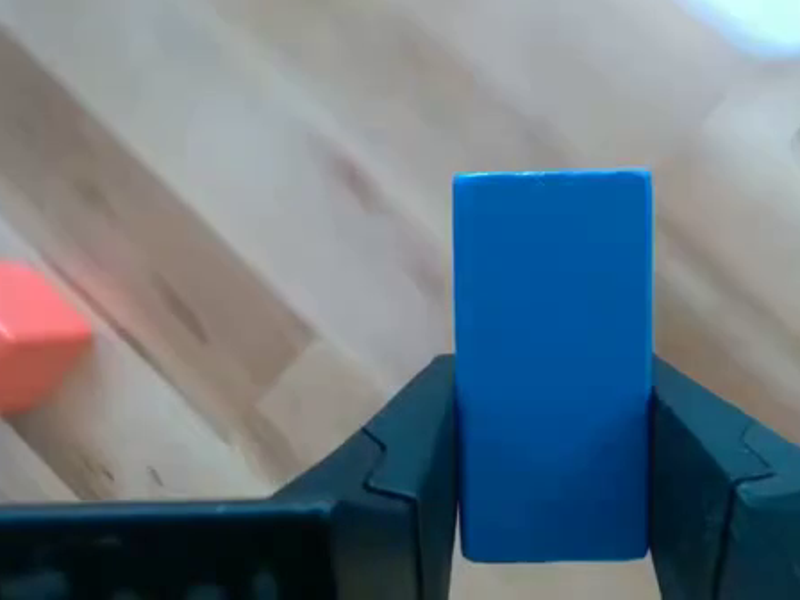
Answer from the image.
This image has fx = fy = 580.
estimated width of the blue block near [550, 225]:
2.9 cm.
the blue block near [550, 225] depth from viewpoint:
8.6 cm.
